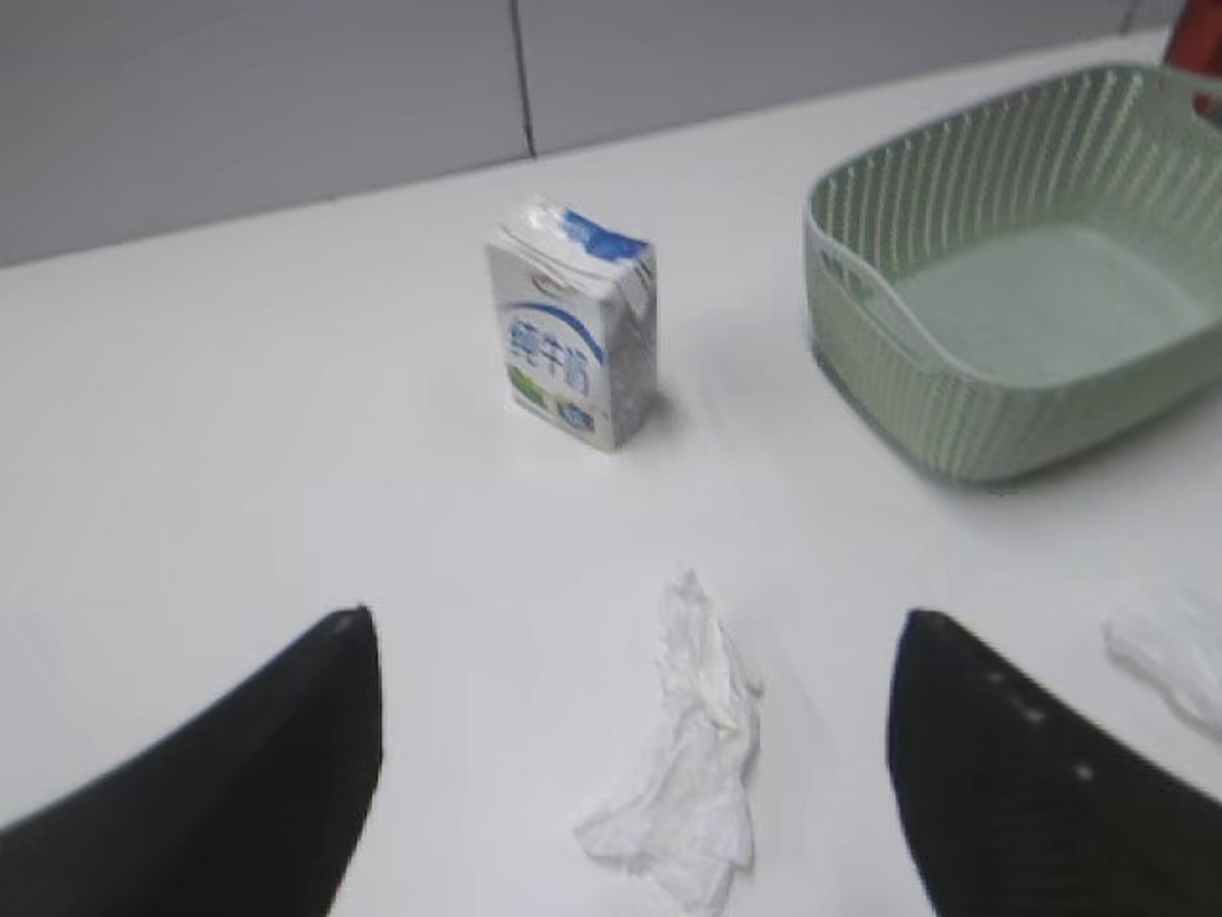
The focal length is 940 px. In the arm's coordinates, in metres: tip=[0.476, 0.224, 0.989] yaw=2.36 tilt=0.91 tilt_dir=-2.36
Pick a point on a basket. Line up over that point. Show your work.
Basket: at (955, 409)
Spot straight below the gripper: (613, 882)
Offset right in the picture ≈ 0.119 m
Offset up in the picture ≈ 0.145 m
Picture right, in the arm's axes = (cos(yaw), sin(yaw)) = (cos(2.36), sin(2.36)) = (-0.710, 0.704)
Picture up, in the arm's axes = (-sin(yaw), cos(yaw)) = (-0.704, -0.710)
Move = offset right · picture right + offset up · picture up = 0.119 · (-0.710, 0.704) + 0.145 · (-0.704, -0.710) = (-0.187, -0.019) m
Goal = tip + move = (0.476, 0.224) + (-0.187, -0.019) = (0.289, 0.205) m
Distance to move = √((-0.187)² + (-0.019)²) = 0.188 m
Lined up already (within 0.02 m)? 0.188 ≥ 0.02, so no
